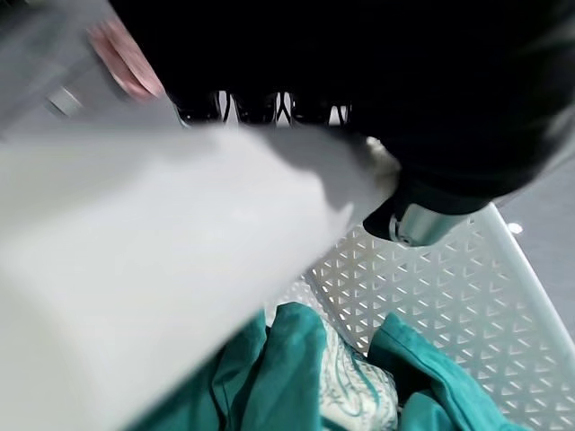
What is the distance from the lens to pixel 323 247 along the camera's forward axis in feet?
0.269

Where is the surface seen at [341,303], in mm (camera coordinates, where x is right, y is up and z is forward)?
(41, -60, 236)

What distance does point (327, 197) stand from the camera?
7.7cm

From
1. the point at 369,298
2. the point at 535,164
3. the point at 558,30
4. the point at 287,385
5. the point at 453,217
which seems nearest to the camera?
the point at 558,30

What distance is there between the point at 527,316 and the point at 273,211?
19.2 cm

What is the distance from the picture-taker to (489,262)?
0.582 feet

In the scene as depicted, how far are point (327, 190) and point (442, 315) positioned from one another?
6.66 inches

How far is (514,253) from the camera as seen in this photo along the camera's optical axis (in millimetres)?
168

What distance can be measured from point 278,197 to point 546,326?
19.8cm

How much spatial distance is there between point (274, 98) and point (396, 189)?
0.047 meters

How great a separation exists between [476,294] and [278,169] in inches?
7.07

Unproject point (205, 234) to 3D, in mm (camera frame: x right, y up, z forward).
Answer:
(-19, 0, 60)

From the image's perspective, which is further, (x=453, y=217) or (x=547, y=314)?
(x=547, y=314)

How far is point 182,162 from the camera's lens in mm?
62

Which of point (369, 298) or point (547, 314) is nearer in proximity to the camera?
point (547, 314)

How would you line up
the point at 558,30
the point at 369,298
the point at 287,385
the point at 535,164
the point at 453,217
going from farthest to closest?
the point at 369,298
the point at 287,385
the point at 453,217
the point at 535,164
the point at 558,30

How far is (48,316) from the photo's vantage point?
44 millimetres

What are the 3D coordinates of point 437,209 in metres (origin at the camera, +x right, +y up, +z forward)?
(0.044, 0.007, 0.085)

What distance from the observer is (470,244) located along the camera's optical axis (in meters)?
0.179

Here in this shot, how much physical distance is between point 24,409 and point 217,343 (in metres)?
0.031

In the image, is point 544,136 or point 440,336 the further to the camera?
point 440,336

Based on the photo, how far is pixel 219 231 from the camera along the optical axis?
62 millimetres

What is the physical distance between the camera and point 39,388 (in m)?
0.041
